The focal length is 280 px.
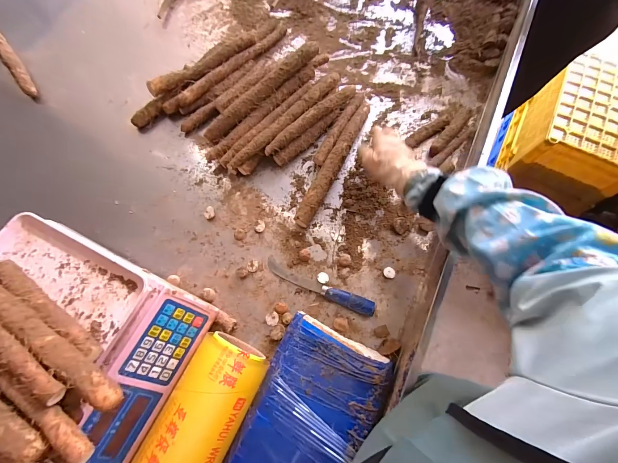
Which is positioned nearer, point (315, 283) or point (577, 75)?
point (315, 283)

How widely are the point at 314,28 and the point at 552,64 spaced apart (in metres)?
0.70

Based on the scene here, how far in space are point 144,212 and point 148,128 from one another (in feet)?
0.69

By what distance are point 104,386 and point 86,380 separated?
0.062 ft

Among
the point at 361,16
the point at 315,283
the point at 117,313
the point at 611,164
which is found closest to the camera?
the point at 117,313

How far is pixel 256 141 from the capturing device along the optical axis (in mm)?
548

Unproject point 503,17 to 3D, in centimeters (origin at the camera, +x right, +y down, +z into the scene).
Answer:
(50.7, -55.9, 73.3)

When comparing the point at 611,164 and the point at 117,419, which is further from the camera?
the point at 611,164

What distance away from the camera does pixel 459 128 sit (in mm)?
601

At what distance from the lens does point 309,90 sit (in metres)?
0.60

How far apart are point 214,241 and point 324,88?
0.40 meters

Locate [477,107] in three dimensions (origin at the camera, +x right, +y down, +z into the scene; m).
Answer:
(0.393, -0.290, 0.652)

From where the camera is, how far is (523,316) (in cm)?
22.7

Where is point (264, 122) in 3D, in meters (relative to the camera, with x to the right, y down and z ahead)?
(-0.091, -0.223, 0.572)

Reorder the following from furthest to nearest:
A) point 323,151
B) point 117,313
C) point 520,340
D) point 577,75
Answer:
1. point 577,75
2. point 323,151
3. point 117,313
4. point 520,340

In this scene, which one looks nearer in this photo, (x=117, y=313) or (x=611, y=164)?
(x=117, y=313)

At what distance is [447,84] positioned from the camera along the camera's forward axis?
2.199 feet

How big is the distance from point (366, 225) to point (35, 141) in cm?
120.9

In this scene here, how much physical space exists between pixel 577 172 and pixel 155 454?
1.67m

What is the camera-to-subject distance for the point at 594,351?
0.538 ft

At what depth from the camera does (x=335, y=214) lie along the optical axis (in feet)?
1.80

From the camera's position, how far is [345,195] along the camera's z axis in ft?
1.85

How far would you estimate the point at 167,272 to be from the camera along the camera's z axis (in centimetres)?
51.1
